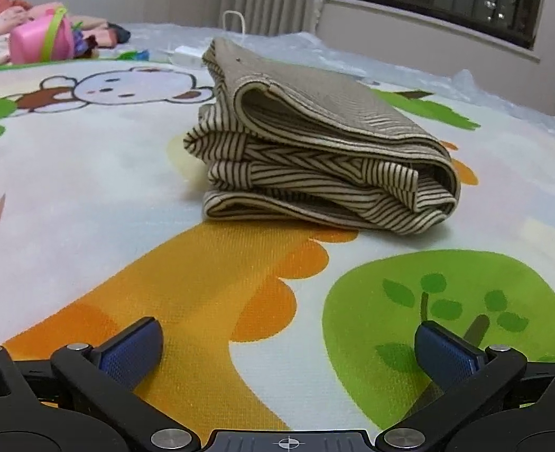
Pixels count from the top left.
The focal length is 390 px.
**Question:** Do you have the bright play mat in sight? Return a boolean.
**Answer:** True

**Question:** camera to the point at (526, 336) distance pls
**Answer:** Somewhere near 16.5 centimetres.

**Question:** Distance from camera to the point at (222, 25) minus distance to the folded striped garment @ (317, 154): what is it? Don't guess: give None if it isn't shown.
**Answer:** That's about 197.5 centimetres.

